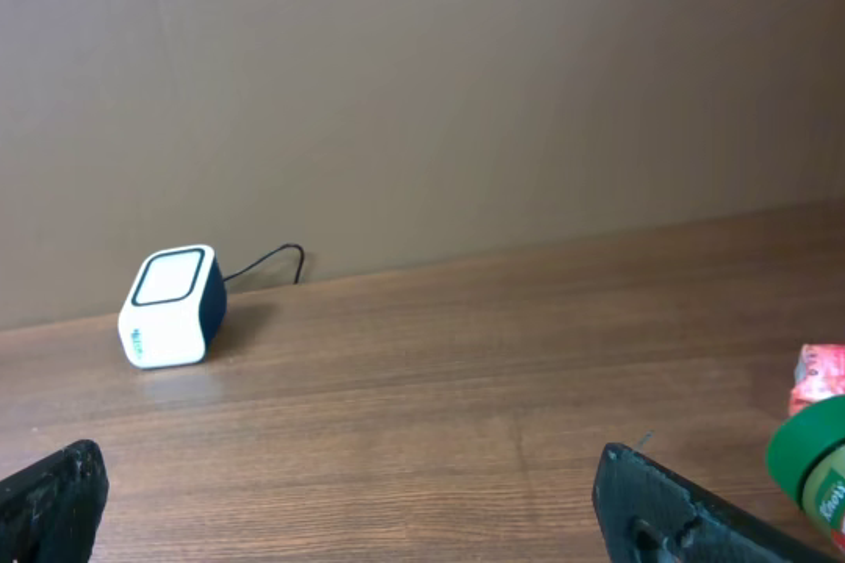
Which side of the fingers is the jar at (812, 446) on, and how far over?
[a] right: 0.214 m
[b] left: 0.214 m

a

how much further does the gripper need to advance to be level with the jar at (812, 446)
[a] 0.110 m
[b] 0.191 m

a

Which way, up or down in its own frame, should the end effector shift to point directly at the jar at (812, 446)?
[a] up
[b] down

b

